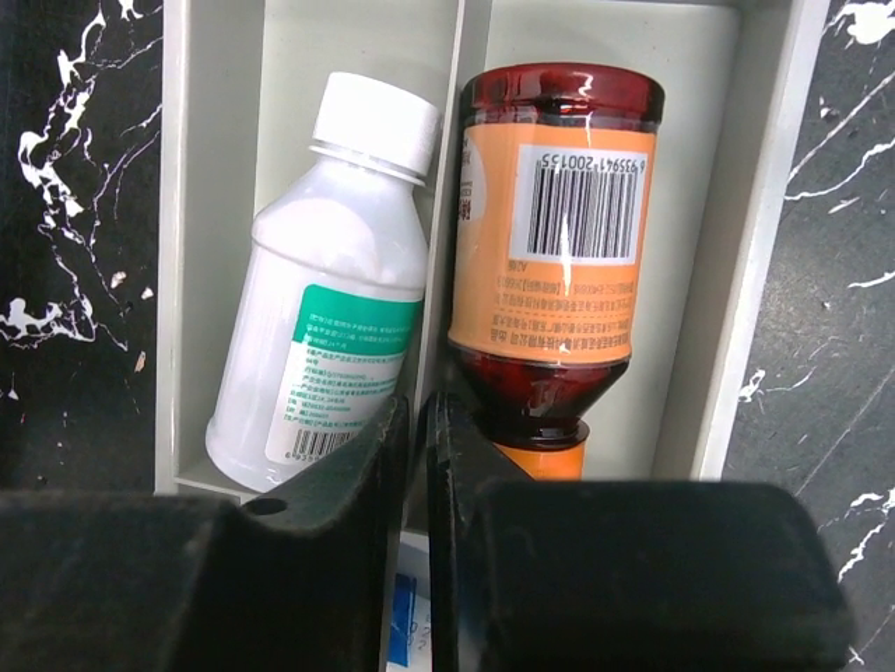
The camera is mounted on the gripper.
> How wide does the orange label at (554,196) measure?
4.0 cm
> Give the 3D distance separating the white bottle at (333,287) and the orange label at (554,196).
5.1 cm
